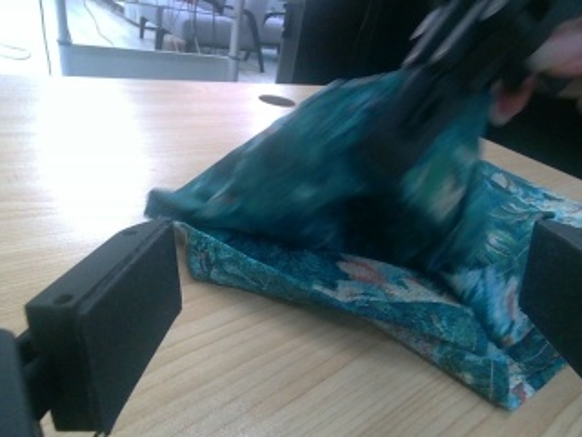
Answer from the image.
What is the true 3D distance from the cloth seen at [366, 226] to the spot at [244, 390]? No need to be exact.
10 centimetres
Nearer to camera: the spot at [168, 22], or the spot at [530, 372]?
the spot at [530, 372]
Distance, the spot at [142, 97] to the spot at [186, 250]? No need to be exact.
29 centimetres
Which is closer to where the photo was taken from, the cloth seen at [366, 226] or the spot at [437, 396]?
the spot at [437, 396]
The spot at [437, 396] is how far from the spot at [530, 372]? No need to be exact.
5 centimetres
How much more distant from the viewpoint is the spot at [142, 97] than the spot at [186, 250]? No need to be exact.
23 centimetres
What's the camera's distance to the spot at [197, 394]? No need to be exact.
14 centimetres
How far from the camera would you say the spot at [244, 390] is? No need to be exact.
14 centimetres
